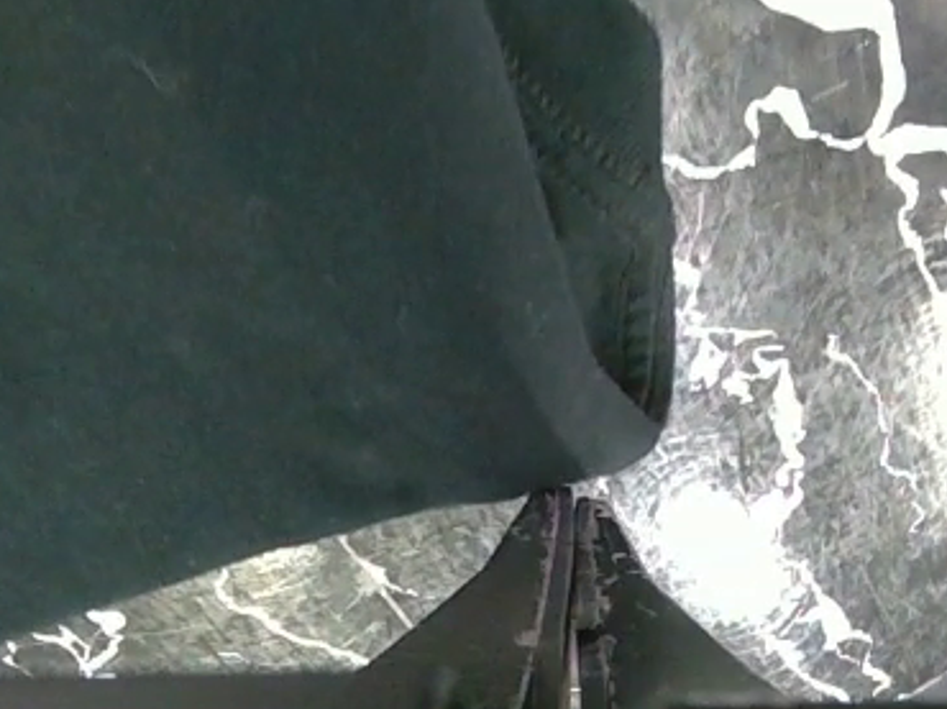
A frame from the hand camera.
the black fabric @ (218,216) left/right of gripper - left
forward fingertip travel left to the black fabric - 3.5 cm
